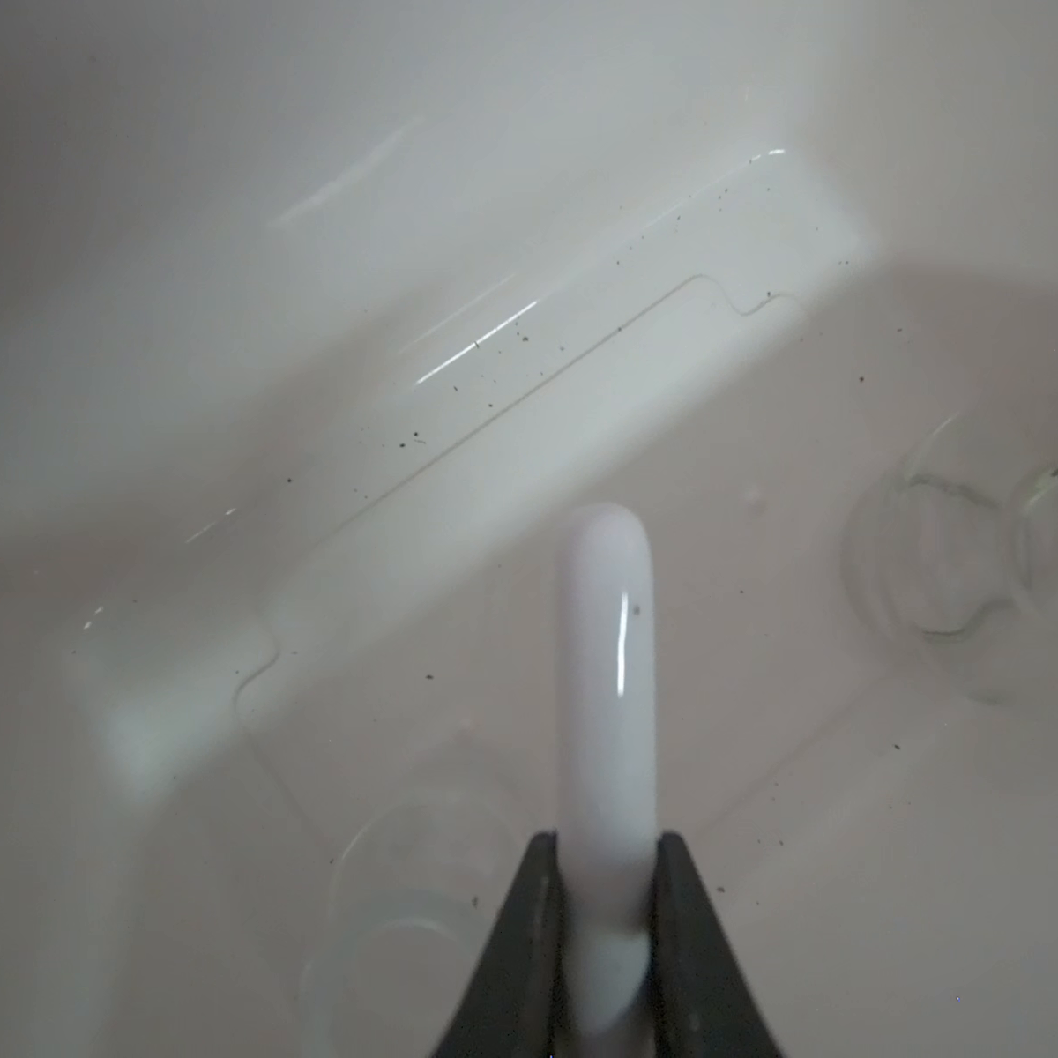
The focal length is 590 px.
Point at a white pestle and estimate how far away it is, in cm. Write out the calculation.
Pixel: (604, 619)
Endpoints: (559, 781), (655, 781)
Size in pixels = 655 - 559 = 96 px
Actual size ≈ 1.3 cm
Distance from the camera = focal length × actual size / size in pixels = 590 × 1.3 / 96 = 8.0 cm
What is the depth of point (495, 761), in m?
0.18
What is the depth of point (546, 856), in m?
0.09
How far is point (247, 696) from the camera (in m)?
0.17
